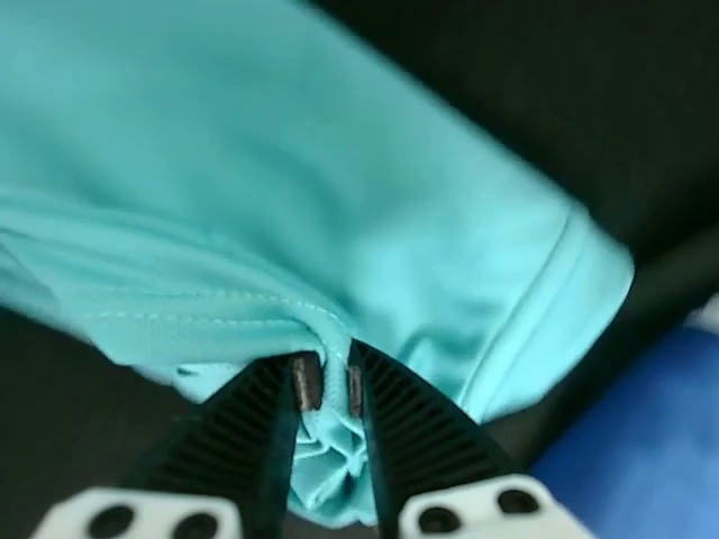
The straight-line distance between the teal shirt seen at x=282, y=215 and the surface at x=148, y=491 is 0.08 meters.
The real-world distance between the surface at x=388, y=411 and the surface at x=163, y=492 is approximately 0.04 meters.
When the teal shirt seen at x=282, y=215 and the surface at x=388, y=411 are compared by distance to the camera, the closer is the surface at x=388, y=411.
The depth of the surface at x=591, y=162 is 0.16 meters.
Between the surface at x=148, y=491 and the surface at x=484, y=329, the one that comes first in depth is the surface at x=148, y=491.
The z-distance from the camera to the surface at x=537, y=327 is 0.15 meters.
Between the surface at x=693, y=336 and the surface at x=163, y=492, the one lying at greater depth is the surface at x=693, y=336.
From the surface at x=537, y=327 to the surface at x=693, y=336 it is 0.05 meters.
